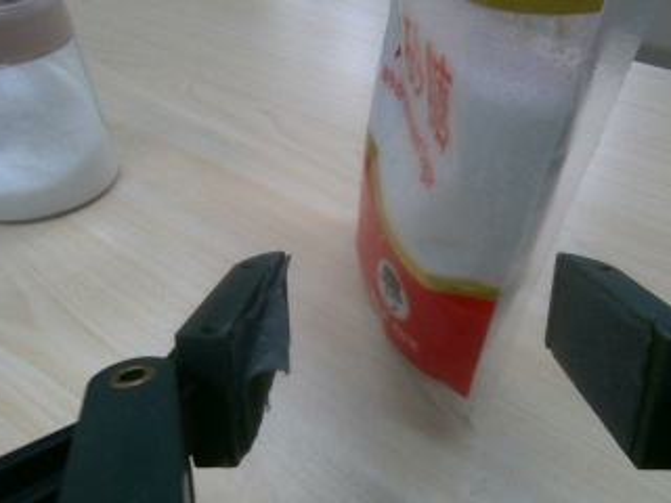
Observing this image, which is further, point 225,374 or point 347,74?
point 347,74

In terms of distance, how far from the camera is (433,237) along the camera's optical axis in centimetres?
12.6

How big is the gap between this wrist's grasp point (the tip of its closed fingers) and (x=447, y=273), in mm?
20

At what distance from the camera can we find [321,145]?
0.957 ft

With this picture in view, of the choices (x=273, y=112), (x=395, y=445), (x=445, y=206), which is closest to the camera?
(x=445, y=206)

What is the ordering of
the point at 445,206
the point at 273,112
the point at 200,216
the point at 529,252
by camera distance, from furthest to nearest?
the point at 273,112 → the point at 200,216 → the point at 445,206 → the point at 529,252

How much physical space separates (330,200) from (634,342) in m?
0.193

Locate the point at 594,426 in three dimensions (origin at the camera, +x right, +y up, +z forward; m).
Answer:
(0.093, -0.063, 0.155)

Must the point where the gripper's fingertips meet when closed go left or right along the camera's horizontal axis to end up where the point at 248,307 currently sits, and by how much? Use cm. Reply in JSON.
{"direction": "left", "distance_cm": 3.4}

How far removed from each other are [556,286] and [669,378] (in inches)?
1.28

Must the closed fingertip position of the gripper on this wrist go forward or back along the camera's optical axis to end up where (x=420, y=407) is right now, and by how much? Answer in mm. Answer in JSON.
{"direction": "forward", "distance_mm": 51}

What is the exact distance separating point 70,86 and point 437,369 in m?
0.206

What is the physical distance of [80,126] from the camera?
23.2cm

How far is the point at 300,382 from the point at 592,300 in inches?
4.49

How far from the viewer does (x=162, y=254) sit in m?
0.221

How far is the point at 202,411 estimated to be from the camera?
0.071 meters

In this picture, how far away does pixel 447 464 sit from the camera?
0.147 metres

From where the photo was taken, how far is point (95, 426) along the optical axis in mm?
59

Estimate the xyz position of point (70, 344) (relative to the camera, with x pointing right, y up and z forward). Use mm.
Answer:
(-101, -36, 184)

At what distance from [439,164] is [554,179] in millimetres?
29

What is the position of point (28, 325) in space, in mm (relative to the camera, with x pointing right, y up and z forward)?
(-121, -30, 192)

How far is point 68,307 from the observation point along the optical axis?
19.8 centimetres

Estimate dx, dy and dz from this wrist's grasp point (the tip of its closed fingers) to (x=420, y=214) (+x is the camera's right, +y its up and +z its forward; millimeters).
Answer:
(5, 17, 17)

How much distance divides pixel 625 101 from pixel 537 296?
0.253m

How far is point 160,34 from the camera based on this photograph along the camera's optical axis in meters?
0.431

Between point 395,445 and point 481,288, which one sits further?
point 395,445

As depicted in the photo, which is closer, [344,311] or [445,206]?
[445,206]
